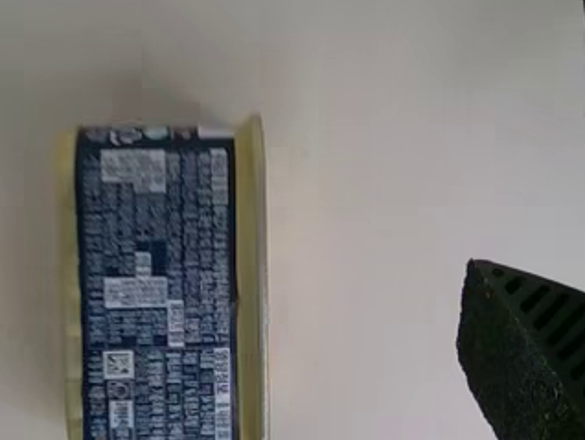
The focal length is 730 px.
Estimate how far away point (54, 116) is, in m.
0.217
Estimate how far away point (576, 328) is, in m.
0.094
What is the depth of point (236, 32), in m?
0.223
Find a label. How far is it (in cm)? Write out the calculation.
Position in the image: (155, 188)
Endpoints: (81, 307), (234, 304)
Apparent size = √((234 − 81)² + (307 − 304)²) = 153 px
Actual size ≈ 3.6 cm
Distance from the camera = focal length × actual size ÷ apparent size = 730 × 3.6 ÷ 153 = 17.2 cm
